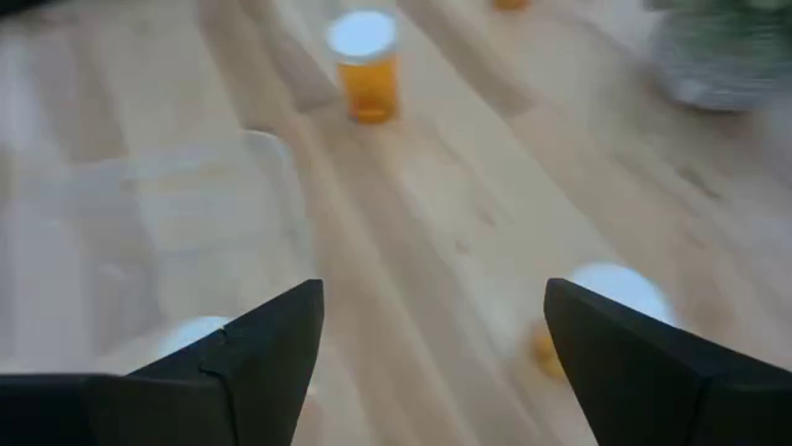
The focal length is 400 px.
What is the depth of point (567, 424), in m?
0.203
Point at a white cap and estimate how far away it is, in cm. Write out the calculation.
Location: (361, 32)
Edge pixels: (328, 37), (396, 37)
Apparent size = 396 - 328 = 68 px
Actual size ~ 4.4 cm
Depth = focal length * actual size / apparent size = 400 * 4.4 / 68 = 25.9 cm
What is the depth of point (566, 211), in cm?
26.1
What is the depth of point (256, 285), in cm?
25.1
